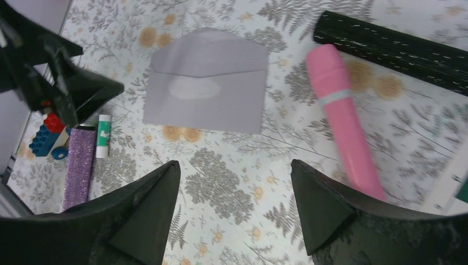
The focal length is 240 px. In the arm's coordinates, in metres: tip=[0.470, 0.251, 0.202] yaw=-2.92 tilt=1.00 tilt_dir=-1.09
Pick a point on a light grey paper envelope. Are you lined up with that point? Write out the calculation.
Light grey paper envelope: pixel (207, 79)
Where the gripper would land if lowered vertically: (289, 157)
Offset right in the image ≈ -0.127 m
Offset up in the image ≈ 0.125 m
Image right, in the arm's axes = (cos(yaw), sin(yaw)) = (cos(-2.92), sin(-2.92)) = (-0.976, -0.220)
Image up, in the arm's axes = (-sin(yaw), cos(yaw)) = (0.220, -0.976)
Move = offset right · image right + offset up · image up = -0.127 · (-0.976, -0.220) + 0.125 · (0.220, -0.976) = (0.151, -0.094) m
New position = tip + move = (0.470, 0.251) + (0.151, -0.094) = (0.621, 0.157) m
Length of the move = √(0.151² + (-0.094)²) = 0.178 m
Lined up (within 0.02 m)? 0.178 ≥ 0.02, so no
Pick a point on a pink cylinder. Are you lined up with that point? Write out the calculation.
Pink cylinder: pixel (325, 65)
Where the gripper would land if lowered vertically: (289, 157)
Offset right in the image ≈ 0.053 m
Offset up in the image ≈ 0.108 m
Image right, in the arm's axes = (cos(yaw), sin(yaw)) = (cos(-2.92), sin(-2.92)) = (-0.976, -0.220)
Image up, in the arm's axes = (-sin(yaw), cos(yaw)) = (0.220, -0.976)
Move = offset right · image right + offset up · image up = 0.053 · (-0.976, -0.220) + 0.108 · (0.220, -0.976) = (-0.028, -0.117) m
New position = tip + move = (0.470, 0.251) + (-0.028, -0.117) = (0.442, 0.134) m
Length of the move = √((-0.028)² + (-0.117)²) = 0.120 m
Lined up (within 0.02 m)? 0.120 ≥ 0.02, so no
